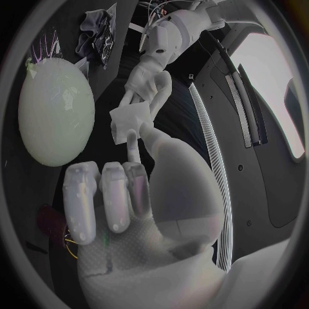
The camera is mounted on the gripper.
[request] In this image, which is closer: the spot at (113, 64) or the spot at (186, 98)?
[reply] spot at (113, 64)
[request] Could you work out the distance between the spot at (116, 68) and the spot at (186, 98) in meters? Just the number.
[reply] 1.97
[request] What is the Euclidean distance between the spot at (182, 68) and the spot at (220, 129) in meters? Just the number.
[reply] 2.00
[request] between the spot at (125, 67) and the spot at (220, 129) which is further from camera
[reply] spot at (220, 129)
[request] Quick one: depth of the spot at (116, 68) in meters? Just the number.
[reply] 0.47
